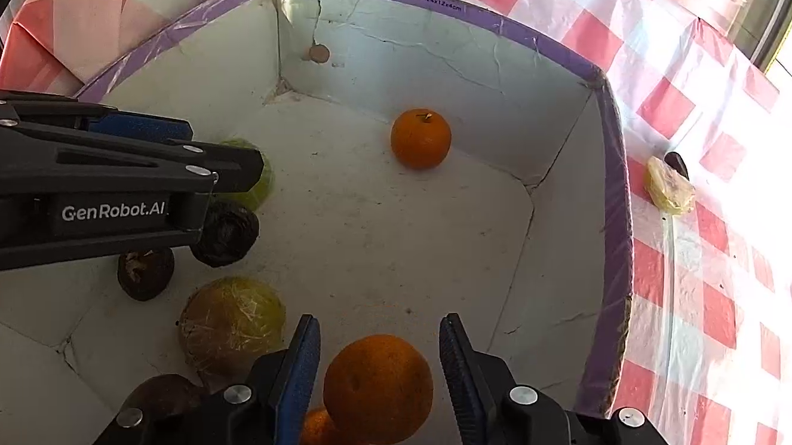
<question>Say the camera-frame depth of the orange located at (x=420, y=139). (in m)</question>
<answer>0.245 metres from the camera.</answer>
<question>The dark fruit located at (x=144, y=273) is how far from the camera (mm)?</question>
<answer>Around 190 millimetres.</answer>
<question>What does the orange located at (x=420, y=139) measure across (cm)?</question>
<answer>Close to 4.2 centimetres.</answer>
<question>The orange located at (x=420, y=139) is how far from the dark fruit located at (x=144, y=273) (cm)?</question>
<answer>Around 19.9 centimetres, point to point.</answer>
